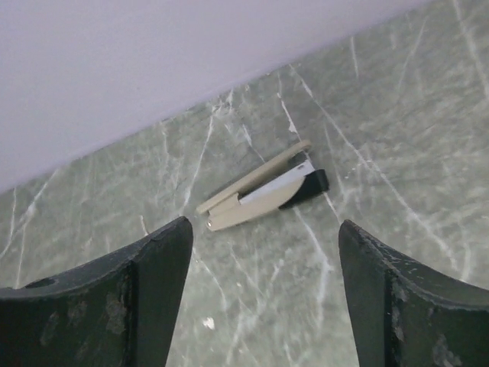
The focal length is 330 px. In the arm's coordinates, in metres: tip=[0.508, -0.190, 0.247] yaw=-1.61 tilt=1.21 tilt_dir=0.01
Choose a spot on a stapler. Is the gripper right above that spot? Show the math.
Stapler: pixel (268, 191)
Spot straight below the gripper: (302, 266)
Error right in the image ≈ -0.035 m
Error up in the image ≈ 0.081 m
Image right, in the arm's axes = (cos(yaw), sin(yaw)) = (cos(-1.61), sin(-1.61)) = (-0.039, -0.999)
Image up, in the arm's axes = (-sin(yaw), cos(yaw)) = (0.999, -0.039)
Move = error right × image right + error up × image up = -0.035 × (-0.039, -0.999) + 0.081 × (0.999, -0.039) = (0.082, 0.032) m
Target = tip + move = (0.508, -0.190) + (0.082, 0.032) = (0.590, -0.158) m
Length of the move = √(0.082² + 0.032²) = 0.088 m
Lined up (within 0.02 m)? 0.088 ≥ 0.02, so no
